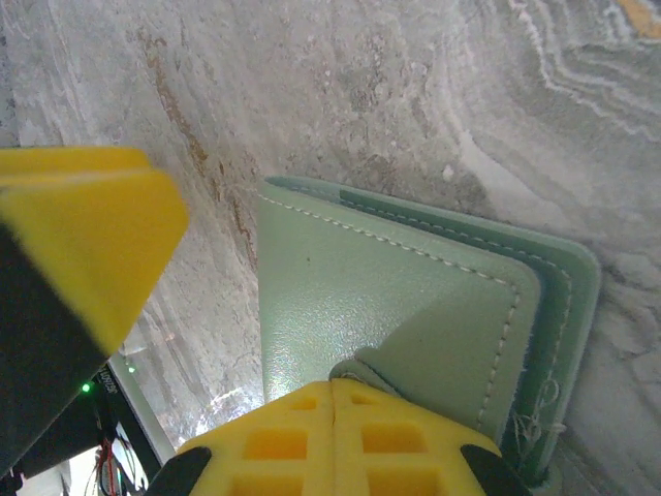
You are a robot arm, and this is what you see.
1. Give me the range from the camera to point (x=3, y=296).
approx. 2.6 in
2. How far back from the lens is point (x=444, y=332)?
approx. 2.5 in
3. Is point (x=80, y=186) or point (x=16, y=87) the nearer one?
point (x=80, y=186)
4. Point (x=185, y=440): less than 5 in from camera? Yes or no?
no
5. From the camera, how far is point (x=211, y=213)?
approx. 4.8 in
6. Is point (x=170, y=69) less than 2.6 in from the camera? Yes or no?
no
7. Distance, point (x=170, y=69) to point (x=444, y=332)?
approx. 4.3 in
